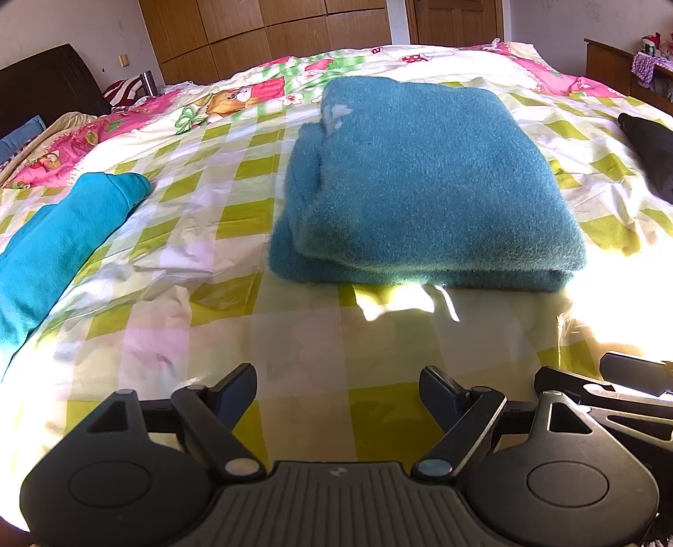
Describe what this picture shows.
A black gripper reaches over a bed with a green and white checked cover, on which folded blue and teal fabric items and a dark item are laid out, with wooden cabinets in the background.
Distance of the checked bedspread located at (300, 345) from the lens? No need to be exact.
19 cm
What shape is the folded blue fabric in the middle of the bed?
It is folded into a roughly rectangular shape.
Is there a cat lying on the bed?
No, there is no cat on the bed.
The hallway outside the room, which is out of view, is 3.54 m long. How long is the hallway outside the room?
3.54 m
